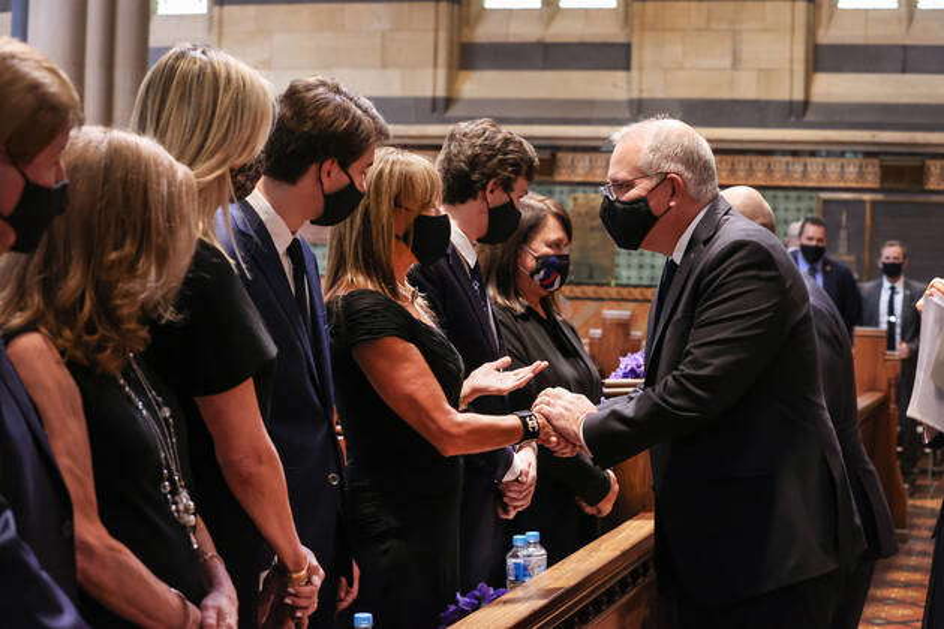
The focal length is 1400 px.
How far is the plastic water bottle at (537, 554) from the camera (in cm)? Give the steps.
Opposite edges: (534, 531), (539, 574)
True span ≈ 11.3 cm
Apparent span = √((539 − 534)² + (574 − 531)²) = 43 px
Distance from the camera = focal length × true span / apparent span = 1400 × 11.3 / 43 = 367.9 cm
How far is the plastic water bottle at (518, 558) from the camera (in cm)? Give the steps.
Opposite edges: (517, 534), (517, 586)
True span ≈ 13.5 cm
Apparent span = 586 − 534 = 52 px
Distance from the camera = focal length × true span / apparent span = 1400 × 13.5 / 52 = 363.5 cm
